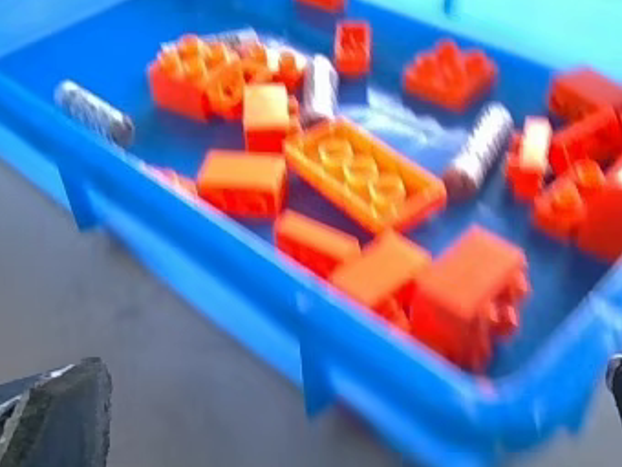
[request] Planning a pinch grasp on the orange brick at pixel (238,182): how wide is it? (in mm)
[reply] 33 millimetres
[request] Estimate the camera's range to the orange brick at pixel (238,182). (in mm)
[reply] 265 millimetres
